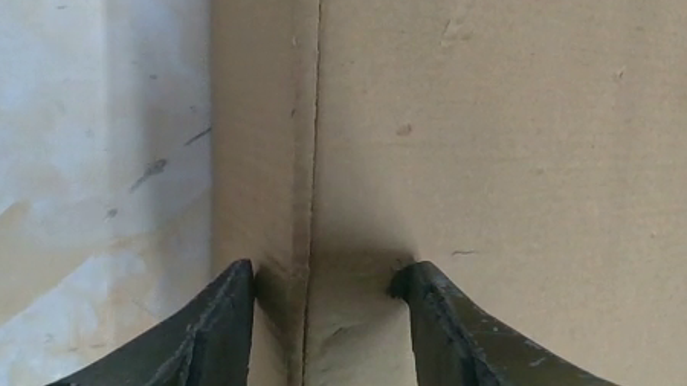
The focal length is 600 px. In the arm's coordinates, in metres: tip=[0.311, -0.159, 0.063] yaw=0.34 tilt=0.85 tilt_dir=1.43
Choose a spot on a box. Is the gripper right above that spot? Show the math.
Box: pixel (504, 70)
Going straight down, the gripper lands at: (338, 277)
Offset right in the picture ≈ 0.041 m
Offset up in the picture ≈ 0.051 m
Picture right, in the arm's axes = (cos(yaw), sin(yaw)) = (cos(0.34), sin(0.34)) = (0.943, 0.333)
Picture up, in the arm's axes = (-sin(yaw), cos(yaw)) = (-0.333, 0.943)
Move = offset right * picture right + offset up * picture up = 0.041 * (0.943, 0.333) + 0.051 * (-0.333, 0.943) = (0.022, 0.062) m
Goal = tip + move = (0.311, -0.159) + (0.022, 0.062) = (0.333, -0.097) m
Length of the move = sqrt(0.022^2 + 0.062^2) = 0.066 m
Lined up (within 0.02 m)? 0.066 >= 0.02, so no
